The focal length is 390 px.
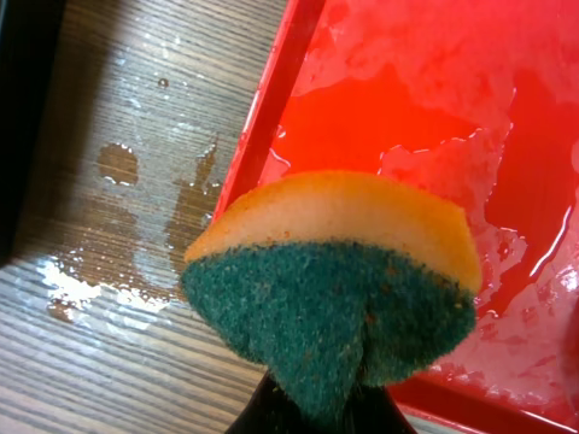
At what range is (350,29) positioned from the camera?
0.184 metres

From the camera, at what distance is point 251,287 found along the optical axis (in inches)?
2.86

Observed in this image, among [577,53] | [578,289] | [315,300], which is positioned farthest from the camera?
[578,289]

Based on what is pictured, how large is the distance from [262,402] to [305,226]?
3.0 centimetres

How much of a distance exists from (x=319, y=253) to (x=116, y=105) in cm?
17.4

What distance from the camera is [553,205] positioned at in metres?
0.190

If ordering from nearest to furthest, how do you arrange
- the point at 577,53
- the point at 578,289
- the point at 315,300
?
the point at 315,300 → the point at 577,53 → the point at 578,289

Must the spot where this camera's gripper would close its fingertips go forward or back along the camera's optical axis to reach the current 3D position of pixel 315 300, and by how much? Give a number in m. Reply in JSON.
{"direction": "back", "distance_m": 0.027}

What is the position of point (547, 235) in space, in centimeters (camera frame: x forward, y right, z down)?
(19.4, 13.6, 1.0)

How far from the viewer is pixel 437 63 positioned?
7.22 inches

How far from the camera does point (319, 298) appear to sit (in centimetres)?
6.8

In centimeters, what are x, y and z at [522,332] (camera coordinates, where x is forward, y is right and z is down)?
(20.5, 12.9, 6.4)

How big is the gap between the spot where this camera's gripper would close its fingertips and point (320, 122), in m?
0.128

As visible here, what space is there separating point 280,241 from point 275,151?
13.3cm

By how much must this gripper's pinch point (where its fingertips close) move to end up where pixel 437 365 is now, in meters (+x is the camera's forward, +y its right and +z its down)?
(0.117, 0.075, 0.050)

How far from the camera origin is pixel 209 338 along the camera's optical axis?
223 millimetres

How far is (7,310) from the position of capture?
229mm

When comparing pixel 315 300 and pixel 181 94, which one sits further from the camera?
pixel 181 94

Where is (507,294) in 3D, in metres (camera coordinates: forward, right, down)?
(0.202, 0.118, 0.042)

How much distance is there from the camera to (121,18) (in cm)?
19.5

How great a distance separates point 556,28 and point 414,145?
0.087 meters

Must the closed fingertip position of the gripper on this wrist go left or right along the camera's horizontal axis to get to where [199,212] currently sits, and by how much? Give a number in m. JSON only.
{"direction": "left", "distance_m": 0.054}

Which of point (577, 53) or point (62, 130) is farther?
point (62, 130)

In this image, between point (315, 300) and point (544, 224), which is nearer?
point (315, 300)

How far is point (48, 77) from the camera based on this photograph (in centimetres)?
20.1

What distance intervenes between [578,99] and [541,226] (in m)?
0.065

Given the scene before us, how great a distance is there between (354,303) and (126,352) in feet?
0.662
